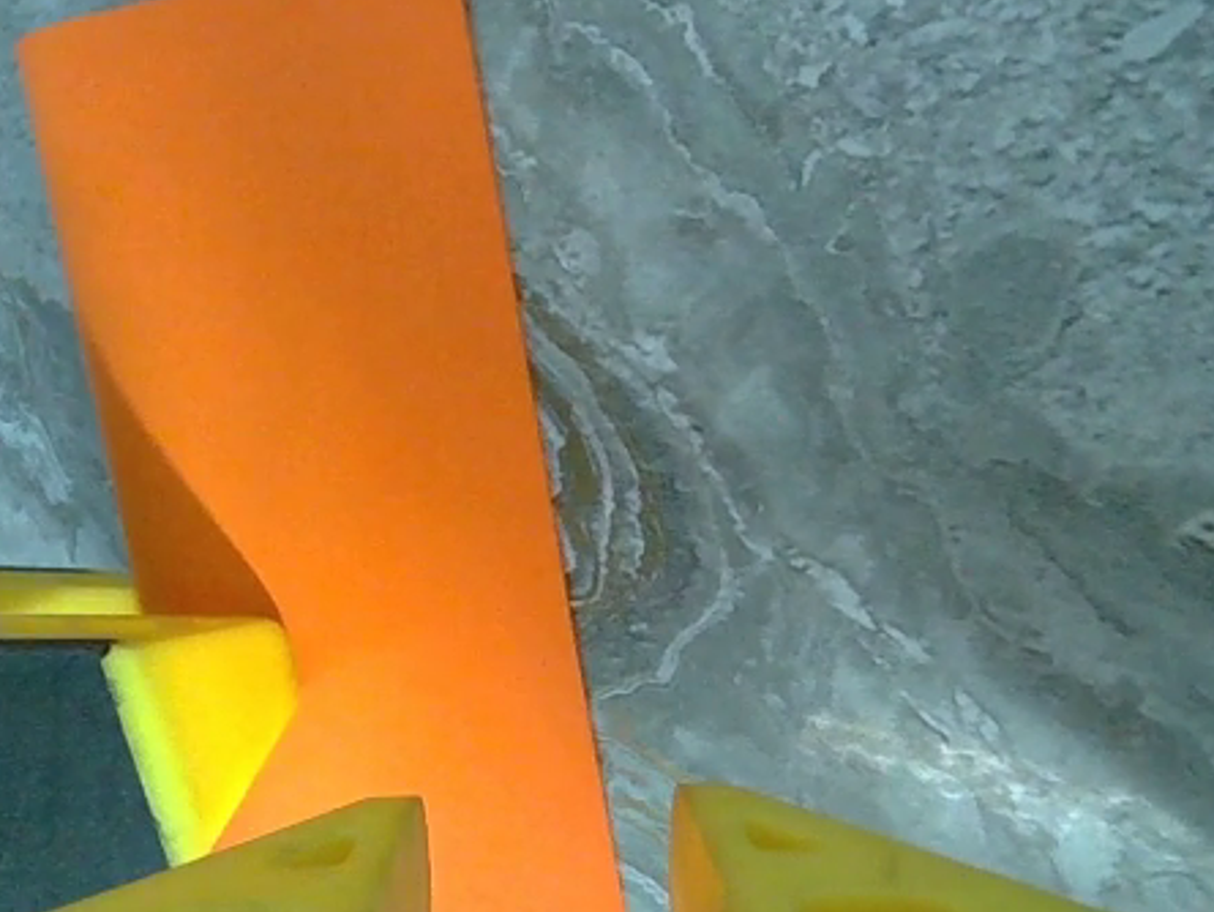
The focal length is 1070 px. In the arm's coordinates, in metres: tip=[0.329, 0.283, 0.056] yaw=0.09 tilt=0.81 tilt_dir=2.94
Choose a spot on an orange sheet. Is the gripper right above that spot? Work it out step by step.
Orange sheet: at (268, 143)
Where the gripper would land: (790, 694)
Error right in the picture ~ -0.090 m
Error up in the picture ~ 0.063 m
Picture right, in the arm's axes = (cos(yaw), sin(yaw)) = (cos(0.09), sin(0.09)) = (0.996, 0.090)
Picture up, in the arm's axes = (-sin(yaw), cos(yaw)) = (-0.090, 0.996)
Move = error right * picture right + error up * picture up = -0.090 * (0.996, 0.090) + 0.063 * (-0.090, 0.996) = (-0.095, 0.055) m
Goal = tip + move = (0.329, 0.283) + (-0.095, 0.055) = (0.234, 0.338) m
Length of the move = sqrt((-0.095)**2 + 0.055**2) = 0.110 m
Lined up (within 0.02 m)? 0.110 >= 0.02, so no
